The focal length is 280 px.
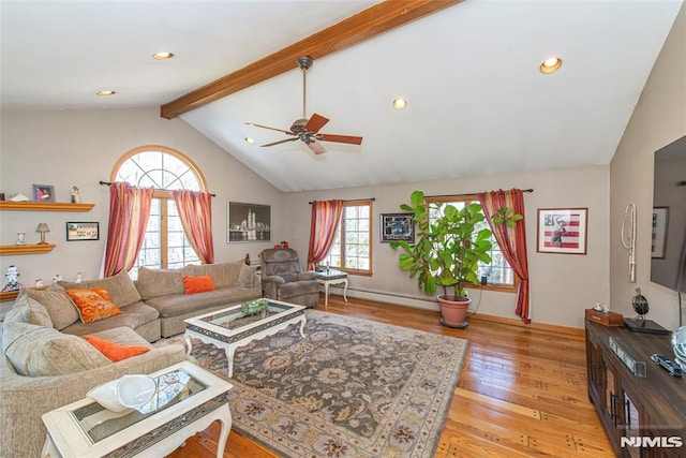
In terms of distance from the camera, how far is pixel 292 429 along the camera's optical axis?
2.11 meters

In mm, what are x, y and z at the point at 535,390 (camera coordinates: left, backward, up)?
(-1831, -2629, -1540)

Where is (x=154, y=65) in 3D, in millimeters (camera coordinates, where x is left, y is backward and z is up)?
(1937, -2846, 1678)

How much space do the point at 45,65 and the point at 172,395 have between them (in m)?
2.86

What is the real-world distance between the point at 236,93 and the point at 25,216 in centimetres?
310

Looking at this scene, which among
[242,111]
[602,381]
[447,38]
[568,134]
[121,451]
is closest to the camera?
[121,451]

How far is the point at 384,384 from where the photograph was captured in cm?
271

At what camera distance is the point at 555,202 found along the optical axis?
415cm

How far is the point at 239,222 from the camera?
6.04 m

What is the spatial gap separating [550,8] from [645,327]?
262cm

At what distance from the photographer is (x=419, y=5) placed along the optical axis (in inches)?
87.7

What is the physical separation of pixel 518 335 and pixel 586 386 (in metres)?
1.29

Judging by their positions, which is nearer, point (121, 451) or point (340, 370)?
point (121, 451)

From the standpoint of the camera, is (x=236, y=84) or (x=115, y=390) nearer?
(x=115, y=390)

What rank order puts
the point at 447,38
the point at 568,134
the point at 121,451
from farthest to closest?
the point at 568,134 → the point at 447,38 → the point at 121,451

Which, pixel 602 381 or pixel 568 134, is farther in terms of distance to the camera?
pixel 568 134

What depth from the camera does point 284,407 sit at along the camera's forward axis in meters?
2.37

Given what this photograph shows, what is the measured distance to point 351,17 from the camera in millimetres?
2561

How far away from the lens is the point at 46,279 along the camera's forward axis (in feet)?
12.0

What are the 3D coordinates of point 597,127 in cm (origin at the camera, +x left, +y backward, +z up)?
(-305, -331, 122)

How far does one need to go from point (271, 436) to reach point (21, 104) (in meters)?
4.51

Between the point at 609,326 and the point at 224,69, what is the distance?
469 centimetres

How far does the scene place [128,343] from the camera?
8.55ft
